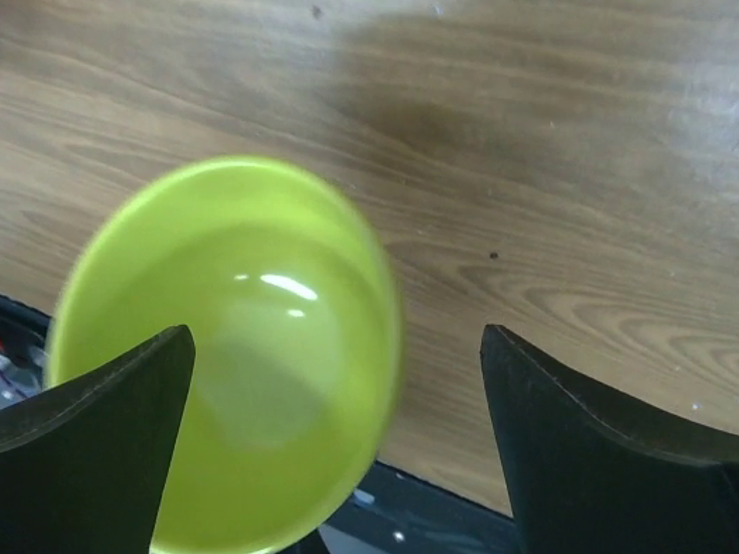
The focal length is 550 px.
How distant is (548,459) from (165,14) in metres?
0.220

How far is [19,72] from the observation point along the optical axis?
27.6cm

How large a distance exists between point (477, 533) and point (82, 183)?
34.2cm

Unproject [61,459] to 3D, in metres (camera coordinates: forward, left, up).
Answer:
(0.084, 0.048, -0.028)

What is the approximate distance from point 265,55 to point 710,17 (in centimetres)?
15.2

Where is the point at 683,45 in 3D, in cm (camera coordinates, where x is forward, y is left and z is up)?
(16.3, -9.3, 6.9)

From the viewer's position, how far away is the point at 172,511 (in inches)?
6.53

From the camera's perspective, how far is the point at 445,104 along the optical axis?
20.2 centimetres

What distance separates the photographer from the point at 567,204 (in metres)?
0.209

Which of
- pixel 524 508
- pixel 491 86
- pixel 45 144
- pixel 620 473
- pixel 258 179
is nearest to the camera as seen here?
pixel 620 473

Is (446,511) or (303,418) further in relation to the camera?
(446,511)

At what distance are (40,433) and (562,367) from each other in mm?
91

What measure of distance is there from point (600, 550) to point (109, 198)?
0.308 meters

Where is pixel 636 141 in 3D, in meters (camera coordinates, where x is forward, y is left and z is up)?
(0.185, -0.090, 0.046)

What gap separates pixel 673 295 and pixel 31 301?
0.443 meters

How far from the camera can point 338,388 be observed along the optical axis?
0.188m

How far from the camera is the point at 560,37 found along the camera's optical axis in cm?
17.4

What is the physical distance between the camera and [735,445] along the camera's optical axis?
0.068 metres

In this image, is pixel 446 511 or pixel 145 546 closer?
pixel 145 546

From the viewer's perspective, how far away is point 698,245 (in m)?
0.200

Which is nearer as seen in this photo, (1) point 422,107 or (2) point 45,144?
(1) point 422,107

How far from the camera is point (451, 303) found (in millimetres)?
263

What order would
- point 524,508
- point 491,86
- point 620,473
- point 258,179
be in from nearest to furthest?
point 620,473 → point 524,508 → point 258,179 → point 491,86
